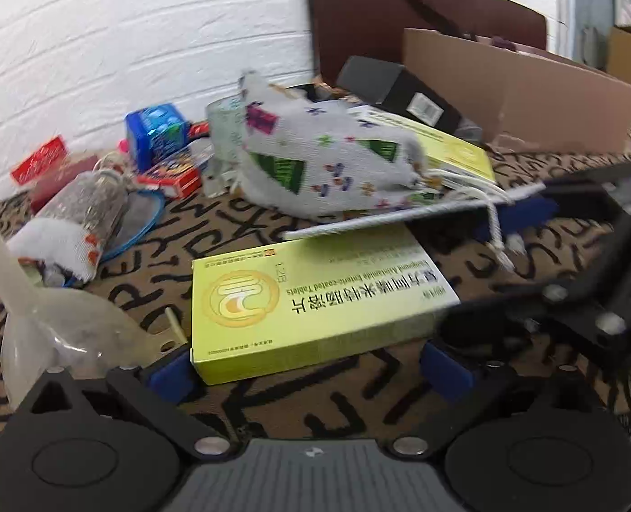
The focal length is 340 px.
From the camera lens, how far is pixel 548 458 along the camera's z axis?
0.044 meters

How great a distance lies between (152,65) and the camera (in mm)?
392

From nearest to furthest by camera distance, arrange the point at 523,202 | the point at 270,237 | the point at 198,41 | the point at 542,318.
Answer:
the point at 542,318, the point at 523,202, the point at 270,237, the point at 198,41

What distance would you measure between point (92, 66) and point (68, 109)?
0.230 ft

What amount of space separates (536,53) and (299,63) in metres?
0.450

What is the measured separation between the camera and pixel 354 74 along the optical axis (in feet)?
0.972

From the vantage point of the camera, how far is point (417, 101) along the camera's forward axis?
275mm

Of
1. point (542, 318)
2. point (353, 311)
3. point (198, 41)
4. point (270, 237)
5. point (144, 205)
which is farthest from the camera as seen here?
point (198, 41)

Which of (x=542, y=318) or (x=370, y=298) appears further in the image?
(x=370, y=298)

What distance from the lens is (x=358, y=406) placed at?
4.74 inches

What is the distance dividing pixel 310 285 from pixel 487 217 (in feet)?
0.368

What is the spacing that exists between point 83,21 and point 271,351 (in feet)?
1.632

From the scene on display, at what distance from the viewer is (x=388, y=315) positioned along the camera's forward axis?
5.33 inches

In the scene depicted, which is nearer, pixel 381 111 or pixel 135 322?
pixel 135 322

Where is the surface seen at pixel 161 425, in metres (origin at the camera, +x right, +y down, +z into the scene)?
(-0.034, 0.038, 0.063)

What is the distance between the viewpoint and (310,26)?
18.83 inches

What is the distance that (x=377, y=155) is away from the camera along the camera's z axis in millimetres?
182

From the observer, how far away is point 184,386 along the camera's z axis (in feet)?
0.372

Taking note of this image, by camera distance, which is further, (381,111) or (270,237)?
(381,111)

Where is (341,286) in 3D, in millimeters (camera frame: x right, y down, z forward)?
(11, 13, 147)

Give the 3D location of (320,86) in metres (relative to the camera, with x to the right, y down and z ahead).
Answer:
(0.006, -0.192, 0.351)

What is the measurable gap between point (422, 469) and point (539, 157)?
0.382 metres

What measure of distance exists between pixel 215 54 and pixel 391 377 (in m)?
0.502
